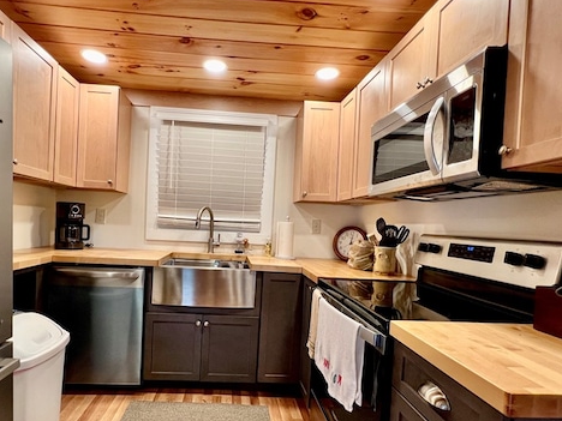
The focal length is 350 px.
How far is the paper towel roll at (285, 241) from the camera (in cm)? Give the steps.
Opposite edges: (286, 220), (284, 259)
Physical size ≈ 31.1 cm
Size in the image = √((286 - 284)² + (259 - 220)²) = 39 px
Depth = focal length · physical size / size in the image = 350 · 31.1 / 39 = 279.1 cm
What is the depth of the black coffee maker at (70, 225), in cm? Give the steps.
Opposite edges: (72, 202), (72, 249)
Physical size ≈ 35.1 cm
Size in the image = 249 - 202 = 47 px
Depth = focal length · physical size / size in the image = 350 · 35.1 / 47 = 261.4 cm
